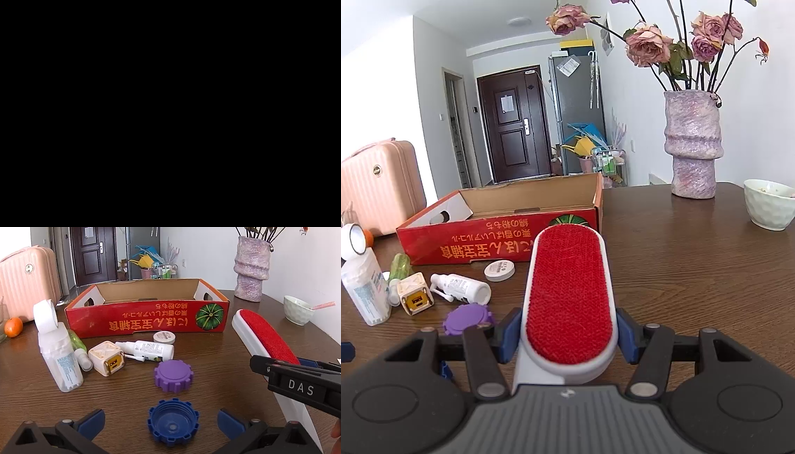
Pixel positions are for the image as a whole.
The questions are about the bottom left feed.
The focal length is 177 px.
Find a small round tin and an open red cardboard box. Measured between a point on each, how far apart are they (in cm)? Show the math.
Small round tin: at (164, 337), depth ~ 32.0 cm
Open red cardboard box: at (146, 319), depth ~ 32.6 cm
Difference in the image plane ~ 4.9 cm
Depth difference = 32.6 - 32.0 = 0.6 cm
Total distance = sqrt(difference in the image plane**2 + depth difference**2) = sqrt(4.9**2 + 0.6**2) = 4.9 cm
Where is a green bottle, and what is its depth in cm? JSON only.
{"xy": [76, 339], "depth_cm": 29.4}
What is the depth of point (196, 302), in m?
0.308
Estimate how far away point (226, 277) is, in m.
1.023
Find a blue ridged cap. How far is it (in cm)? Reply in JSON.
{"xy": [173, 425], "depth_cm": 17.8}
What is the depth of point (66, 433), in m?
0.076
